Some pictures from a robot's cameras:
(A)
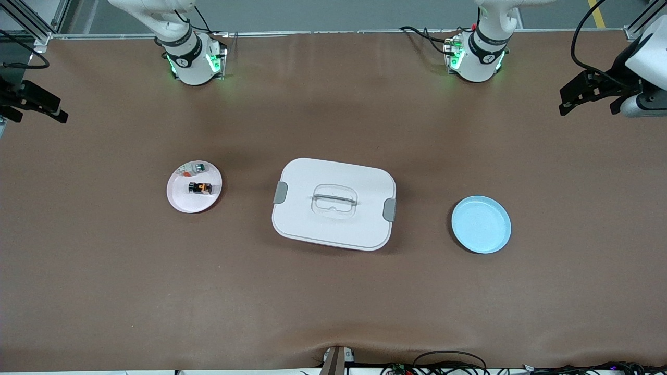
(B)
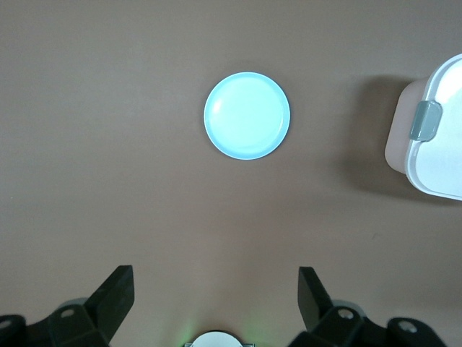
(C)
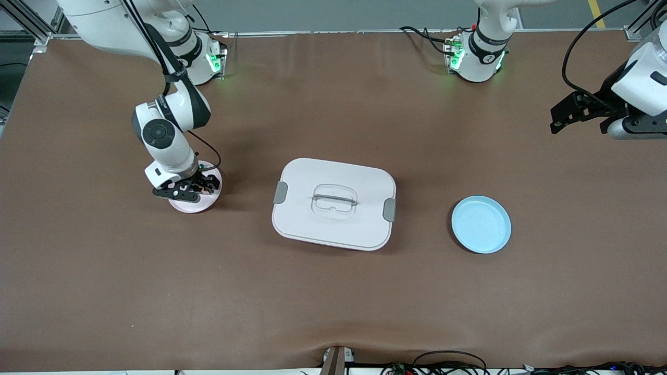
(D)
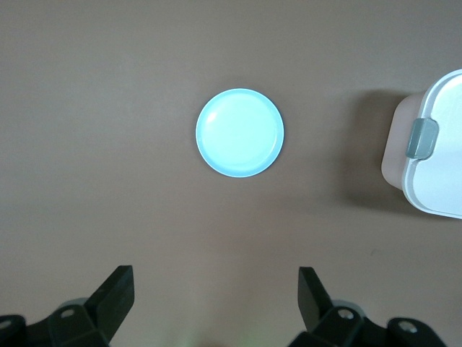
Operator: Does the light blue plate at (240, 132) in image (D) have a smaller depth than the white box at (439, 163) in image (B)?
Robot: nope
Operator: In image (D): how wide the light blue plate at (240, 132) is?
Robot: 18.9 centimeters
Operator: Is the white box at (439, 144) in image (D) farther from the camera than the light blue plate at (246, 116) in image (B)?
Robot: nope
